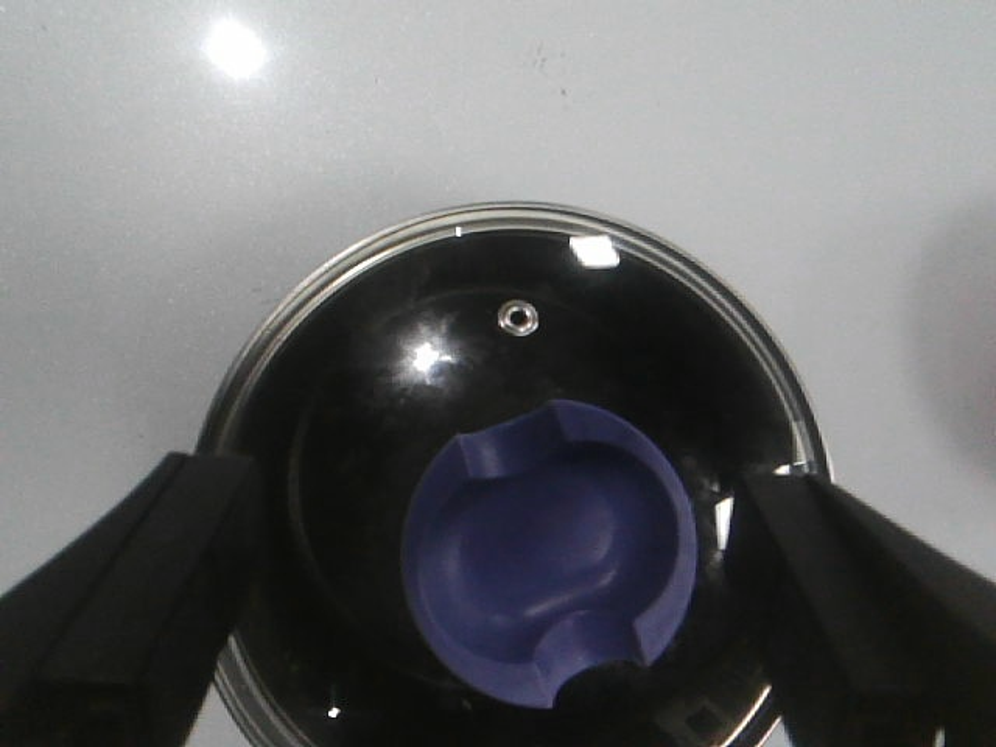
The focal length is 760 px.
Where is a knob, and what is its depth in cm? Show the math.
Location: (548, 568)
Edges: (410, 612), (687, 492)
Span in pixels = √((687 − 410)² + (612 − 492)²) = 302 px
Actual span ≈ 6.1 cm
Depth = focal length × actual span / span in pixels = 760 × 6.1 / 302 = 15.4 cm
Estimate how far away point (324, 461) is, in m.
0.278
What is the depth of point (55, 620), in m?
0.074
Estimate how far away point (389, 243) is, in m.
0.207
